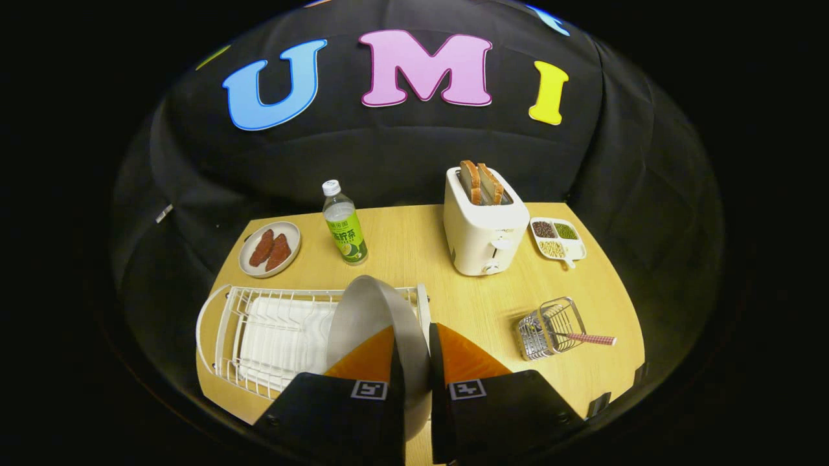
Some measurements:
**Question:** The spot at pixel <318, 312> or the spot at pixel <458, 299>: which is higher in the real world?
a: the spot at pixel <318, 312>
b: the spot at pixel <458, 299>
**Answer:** a

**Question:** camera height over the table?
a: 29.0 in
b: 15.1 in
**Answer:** b

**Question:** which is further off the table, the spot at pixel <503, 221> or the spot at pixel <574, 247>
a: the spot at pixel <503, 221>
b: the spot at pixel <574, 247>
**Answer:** a

